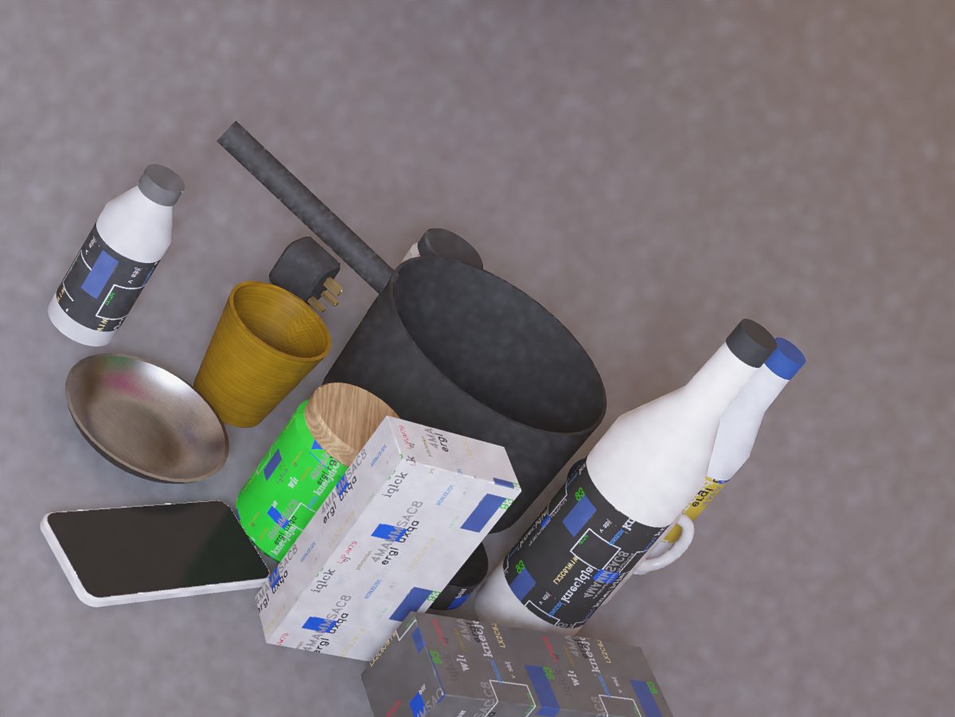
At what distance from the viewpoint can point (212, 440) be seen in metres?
1.28

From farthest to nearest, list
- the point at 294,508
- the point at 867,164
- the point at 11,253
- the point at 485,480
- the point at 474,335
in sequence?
the point at 867,164, the point at 474,335, the point at 11,253, the point at 294,508, the point at 485,480

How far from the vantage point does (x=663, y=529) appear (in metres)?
1.26

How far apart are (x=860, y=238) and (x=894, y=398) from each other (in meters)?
0.41

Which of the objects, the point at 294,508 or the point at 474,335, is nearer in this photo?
the point at 294,508

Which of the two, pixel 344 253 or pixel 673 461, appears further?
pixel 344 253

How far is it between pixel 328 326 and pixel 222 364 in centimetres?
21.7

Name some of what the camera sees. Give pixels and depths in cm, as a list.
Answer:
- bottle (117, 259): 126.6 cm
- box (386, 539): 113.9 cm

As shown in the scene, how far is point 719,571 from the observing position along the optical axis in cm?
156.8

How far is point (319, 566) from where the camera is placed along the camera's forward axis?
114.3 cm

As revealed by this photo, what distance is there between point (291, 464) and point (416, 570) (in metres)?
0.12

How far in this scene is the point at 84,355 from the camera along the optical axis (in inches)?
51.07

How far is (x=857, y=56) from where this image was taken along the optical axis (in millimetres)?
3151

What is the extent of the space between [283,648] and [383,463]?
161 millimetres

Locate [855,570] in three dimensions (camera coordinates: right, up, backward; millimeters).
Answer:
(359, -201, -1711)

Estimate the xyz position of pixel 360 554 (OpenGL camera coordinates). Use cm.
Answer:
(-7.4, -12.4, -114.2)

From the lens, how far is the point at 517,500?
4.576 feet

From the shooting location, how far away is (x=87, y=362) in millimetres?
1253
